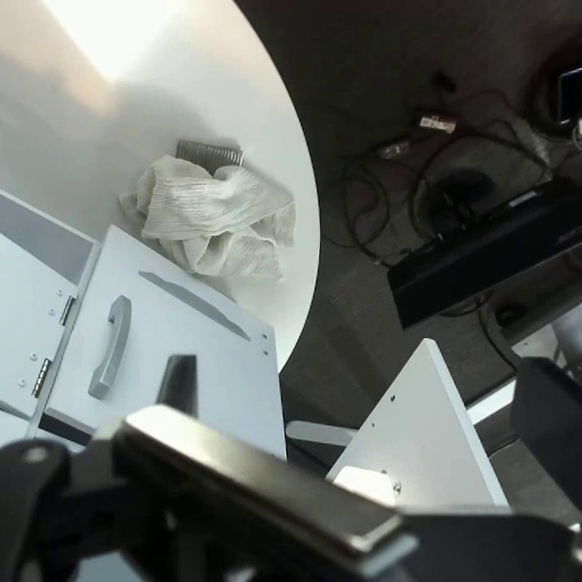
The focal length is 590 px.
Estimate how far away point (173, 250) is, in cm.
71.9
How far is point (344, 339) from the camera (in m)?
1.803
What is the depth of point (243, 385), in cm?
67.1
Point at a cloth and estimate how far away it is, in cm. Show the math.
Pixel: (217, 219)
Edges: (121, 205), (293, 231)
Apparent size = √((293 - 121)² + (231 - 205)²) = 174 px
True size ≈ 21.8 cm
Depth = focal length · true size / apparent size = 590 · 21.8 / 174 = 73.9 cm
